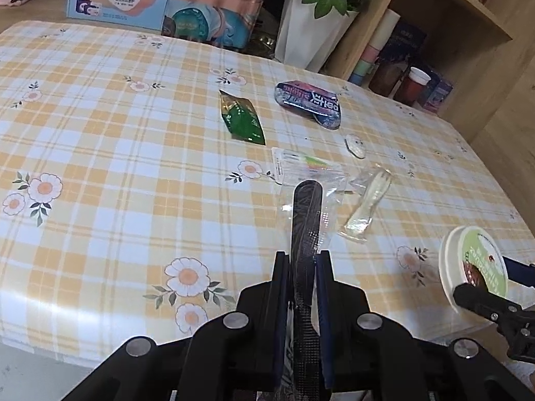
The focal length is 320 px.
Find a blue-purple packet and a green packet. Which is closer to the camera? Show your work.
Blue-purple packet: pixel (321, 104), depth ≈ 54.3 cm
Green packet: pixel (240, 118), depth ≈ 42.4 cm
Comparison: 42.4 < 54.3
Closer: green packet
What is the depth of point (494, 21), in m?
0.658
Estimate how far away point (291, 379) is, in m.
0.104
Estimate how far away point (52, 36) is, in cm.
42.0
